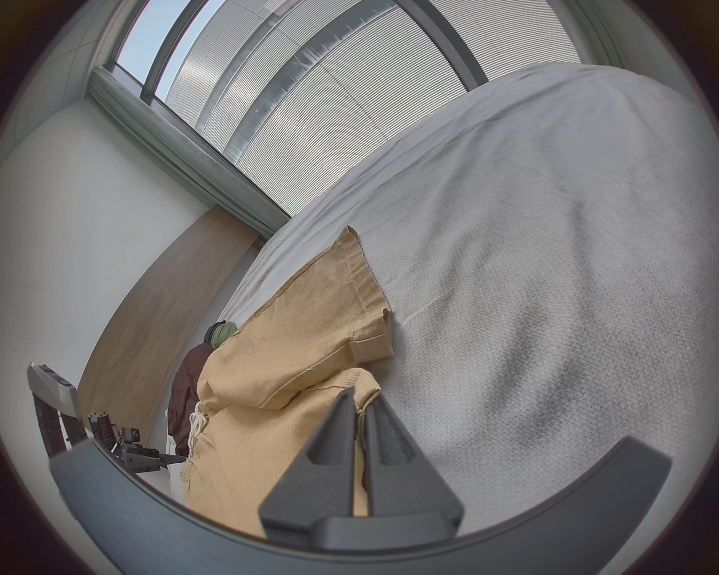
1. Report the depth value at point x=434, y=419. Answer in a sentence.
The depth is 8.3 cm.
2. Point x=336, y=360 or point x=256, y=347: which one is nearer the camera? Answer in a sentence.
Point x=336, y=360 is nearer.
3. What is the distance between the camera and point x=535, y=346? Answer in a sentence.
The camera is 6.8 cm from point x=535, y=346.
